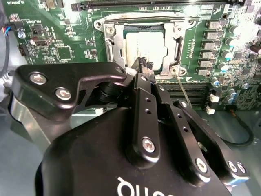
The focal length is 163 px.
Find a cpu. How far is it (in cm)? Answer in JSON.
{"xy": [146, 48], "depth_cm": 17.4}
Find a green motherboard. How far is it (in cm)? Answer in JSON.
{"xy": [65, 39], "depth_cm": 18.0}
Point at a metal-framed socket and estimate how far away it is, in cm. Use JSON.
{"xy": [109, 45], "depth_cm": 17.5}
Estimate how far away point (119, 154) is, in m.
0.066
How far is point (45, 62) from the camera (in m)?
0.198
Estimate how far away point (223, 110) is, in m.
0.234
